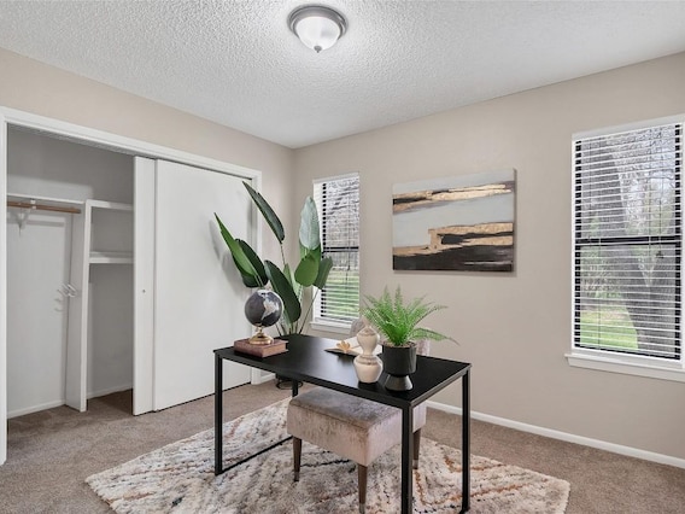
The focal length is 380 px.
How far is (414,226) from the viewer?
346 cm

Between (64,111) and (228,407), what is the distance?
2615mm

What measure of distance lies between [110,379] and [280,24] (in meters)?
3.61

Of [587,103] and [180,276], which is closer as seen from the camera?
[587,103]

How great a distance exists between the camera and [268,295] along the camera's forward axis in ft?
7.55

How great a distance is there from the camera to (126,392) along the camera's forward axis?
3.90 metres

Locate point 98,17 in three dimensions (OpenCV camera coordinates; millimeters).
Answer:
(-1335, -1313, 2164)

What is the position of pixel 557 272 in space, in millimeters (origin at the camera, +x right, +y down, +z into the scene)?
(1564, 109, 2721)

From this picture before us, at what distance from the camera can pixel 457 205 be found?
319 centimetres

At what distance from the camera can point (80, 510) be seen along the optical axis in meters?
2.02

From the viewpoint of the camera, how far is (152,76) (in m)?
2.82

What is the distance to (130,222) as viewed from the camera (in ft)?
13.3

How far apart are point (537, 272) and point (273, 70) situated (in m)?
2.39

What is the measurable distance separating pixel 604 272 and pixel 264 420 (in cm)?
276

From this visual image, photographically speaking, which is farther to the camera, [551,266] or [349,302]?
[349,302]

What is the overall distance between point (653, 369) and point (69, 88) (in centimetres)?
437

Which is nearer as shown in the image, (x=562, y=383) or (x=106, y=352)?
(x=562, y=383)

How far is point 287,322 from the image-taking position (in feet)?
12.9

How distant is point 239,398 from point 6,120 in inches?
108

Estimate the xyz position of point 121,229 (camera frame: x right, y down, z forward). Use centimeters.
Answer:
(-223, -27, 398)

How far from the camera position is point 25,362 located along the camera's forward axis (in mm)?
3356
